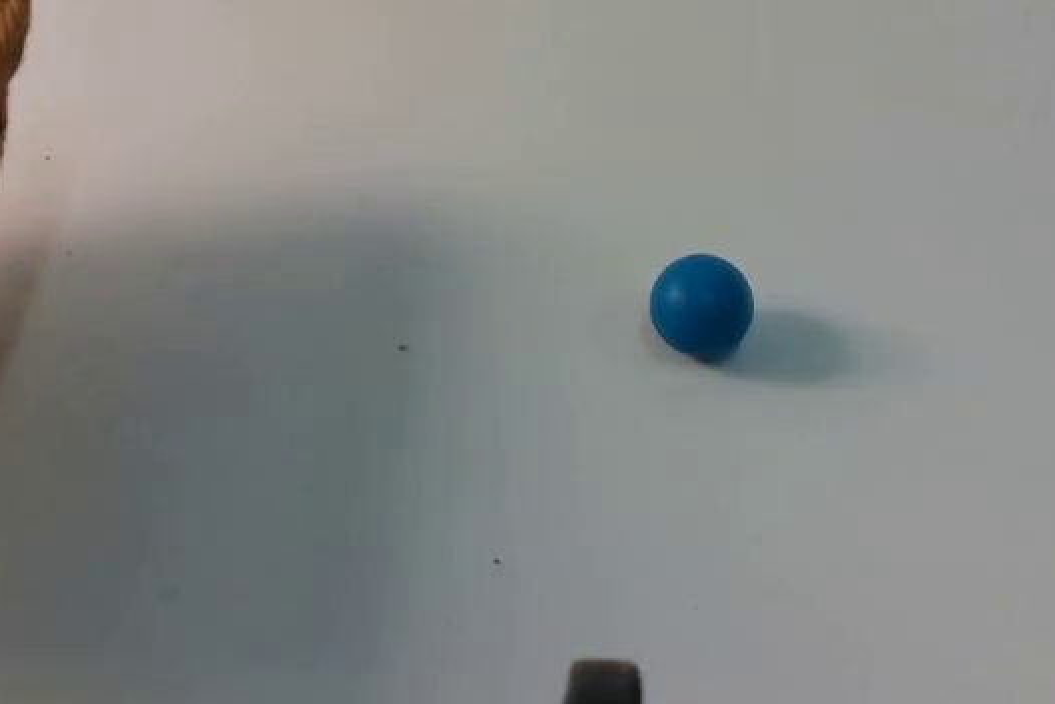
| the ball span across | 4.4 centimetres |
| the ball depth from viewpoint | 50.0 centimetres |
